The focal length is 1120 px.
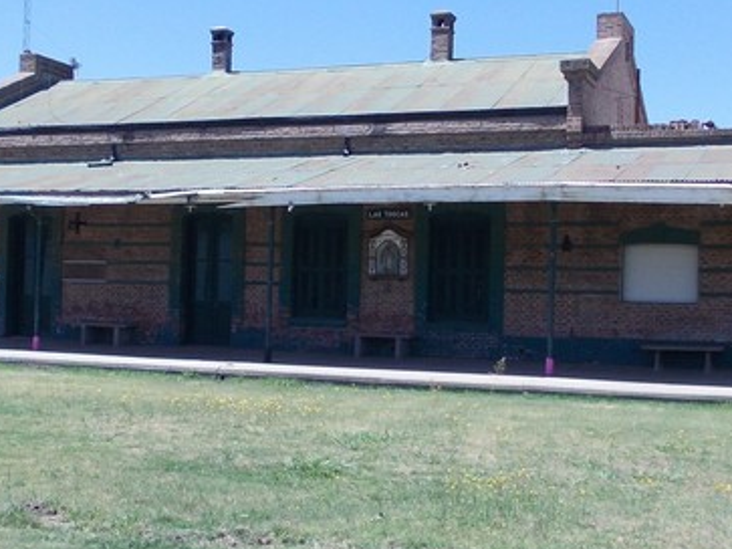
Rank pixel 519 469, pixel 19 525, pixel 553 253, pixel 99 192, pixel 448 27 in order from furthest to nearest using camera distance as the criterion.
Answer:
pixel 448 27 → pixel 99 192 → pixel 553 253 → pixel 519 469 → pixel 19 525

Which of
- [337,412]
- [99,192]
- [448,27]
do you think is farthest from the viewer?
[448,27]

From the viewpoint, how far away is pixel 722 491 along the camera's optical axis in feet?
27.8

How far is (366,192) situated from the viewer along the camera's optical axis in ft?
59.2

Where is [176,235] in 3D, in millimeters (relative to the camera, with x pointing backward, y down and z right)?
(-23081, -810, -3912)

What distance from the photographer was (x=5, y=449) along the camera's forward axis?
378 inches

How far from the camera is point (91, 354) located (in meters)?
20.3

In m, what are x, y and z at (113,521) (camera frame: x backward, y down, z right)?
(-7.05, 1.56, -1.60)

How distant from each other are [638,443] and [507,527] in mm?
4309

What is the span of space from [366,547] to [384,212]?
14987mm

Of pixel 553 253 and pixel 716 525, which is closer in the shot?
pixel 716 525

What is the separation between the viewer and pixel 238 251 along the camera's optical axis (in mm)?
22612

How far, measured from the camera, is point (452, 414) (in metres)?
13.1

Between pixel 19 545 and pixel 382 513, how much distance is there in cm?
234

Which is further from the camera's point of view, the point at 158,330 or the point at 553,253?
the point at 158,330

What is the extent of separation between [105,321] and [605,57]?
38.6 ft

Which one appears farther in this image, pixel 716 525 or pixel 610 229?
pixel 610 229

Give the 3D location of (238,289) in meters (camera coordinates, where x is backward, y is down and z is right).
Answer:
(-22.60, 0.31, -2.57)

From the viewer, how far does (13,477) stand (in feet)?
27.4

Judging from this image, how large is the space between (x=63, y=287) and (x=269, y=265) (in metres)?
7.08

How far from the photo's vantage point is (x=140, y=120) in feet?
83.3

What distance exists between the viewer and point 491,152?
21645mm

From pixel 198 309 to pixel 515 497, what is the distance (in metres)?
15.9
